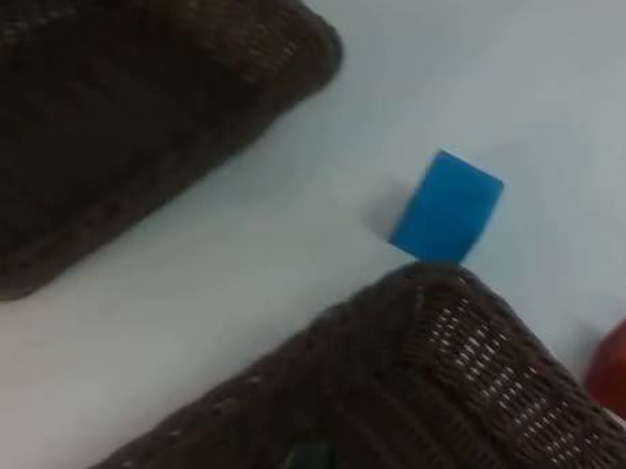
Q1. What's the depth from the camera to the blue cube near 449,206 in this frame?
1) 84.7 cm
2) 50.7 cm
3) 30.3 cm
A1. 2

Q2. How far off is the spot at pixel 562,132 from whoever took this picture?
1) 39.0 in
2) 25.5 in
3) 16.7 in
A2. 2

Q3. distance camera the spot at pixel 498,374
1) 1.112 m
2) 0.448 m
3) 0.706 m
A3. 2

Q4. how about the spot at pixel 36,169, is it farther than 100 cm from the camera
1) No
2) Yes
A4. 1

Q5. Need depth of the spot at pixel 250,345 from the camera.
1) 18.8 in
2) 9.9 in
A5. 1

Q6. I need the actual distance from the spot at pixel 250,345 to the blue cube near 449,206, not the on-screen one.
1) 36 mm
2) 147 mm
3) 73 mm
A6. 2

